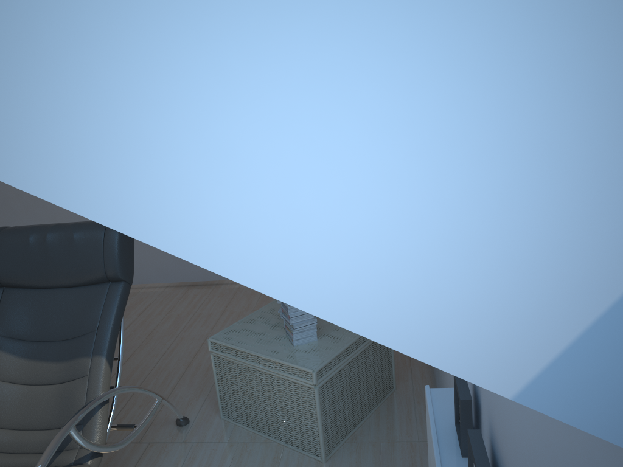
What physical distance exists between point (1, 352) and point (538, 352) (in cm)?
268

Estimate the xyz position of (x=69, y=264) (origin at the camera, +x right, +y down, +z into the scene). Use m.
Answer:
(-1.15, 0.15, 2.57)

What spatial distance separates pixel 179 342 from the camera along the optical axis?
4071 millimetres

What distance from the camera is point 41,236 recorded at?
8.48 ft

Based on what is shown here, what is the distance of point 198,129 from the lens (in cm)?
38

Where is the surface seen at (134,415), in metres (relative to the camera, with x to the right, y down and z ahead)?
(-1.05, 1.08, 3.20)

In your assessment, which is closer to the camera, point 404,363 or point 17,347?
point 17,347

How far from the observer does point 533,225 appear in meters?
0.37

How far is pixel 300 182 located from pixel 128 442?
7.89 feet

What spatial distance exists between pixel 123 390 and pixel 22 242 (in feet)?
2.86

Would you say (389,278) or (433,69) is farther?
(389,278)

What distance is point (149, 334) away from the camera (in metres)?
4.25

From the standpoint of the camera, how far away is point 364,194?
0.38 meters

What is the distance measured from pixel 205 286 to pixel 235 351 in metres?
2.41

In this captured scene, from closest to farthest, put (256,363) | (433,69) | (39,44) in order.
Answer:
(433,69) → (39,44) → (256,363)

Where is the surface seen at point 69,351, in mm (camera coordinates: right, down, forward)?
(-1103, 540, 2461)

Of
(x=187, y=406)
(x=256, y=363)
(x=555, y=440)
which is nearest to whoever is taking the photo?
(x=555, y=440)

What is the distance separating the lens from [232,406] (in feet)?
9.83

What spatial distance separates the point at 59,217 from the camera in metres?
5.17

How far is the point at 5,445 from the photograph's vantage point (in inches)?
92.6

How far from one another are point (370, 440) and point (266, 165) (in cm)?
266

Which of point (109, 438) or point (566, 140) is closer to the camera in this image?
point (566, 140)

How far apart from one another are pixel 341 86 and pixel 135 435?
2.51m
